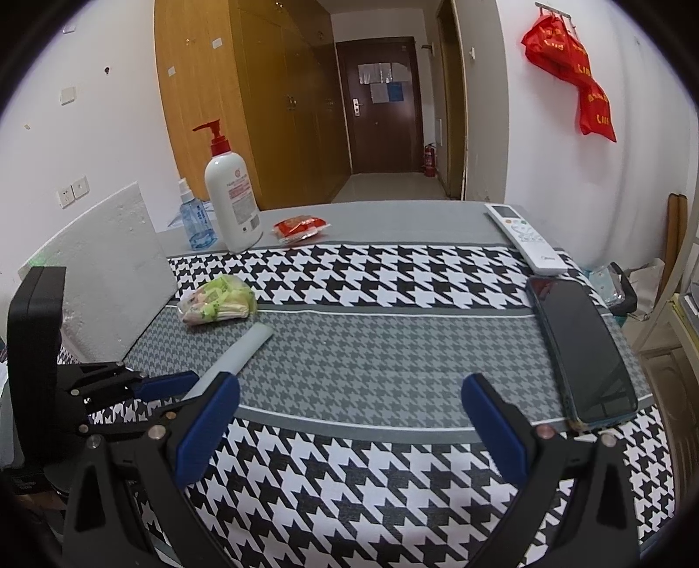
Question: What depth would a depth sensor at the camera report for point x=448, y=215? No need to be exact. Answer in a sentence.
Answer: The distance between the lens and point x=448, y=215 is 0.4 metres.

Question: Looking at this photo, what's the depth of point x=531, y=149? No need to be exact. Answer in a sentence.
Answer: The camera is separated from point x=531, y=149 by 0.8 metres.

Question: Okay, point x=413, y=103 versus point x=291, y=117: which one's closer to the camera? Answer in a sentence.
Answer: Weighing point x=413, y=103 against point x=291, y=117 for camera distance, the nearer is point x=291, y=117.

